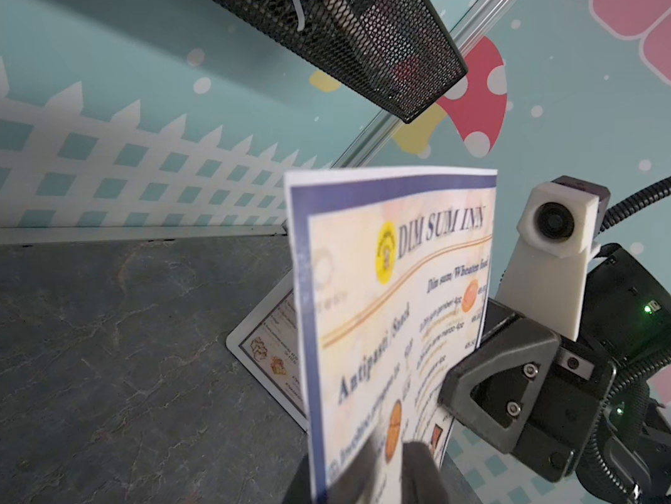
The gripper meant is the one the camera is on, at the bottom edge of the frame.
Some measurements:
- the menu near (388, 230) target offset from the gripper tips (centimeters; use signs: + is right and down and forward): (1, -5, 2)
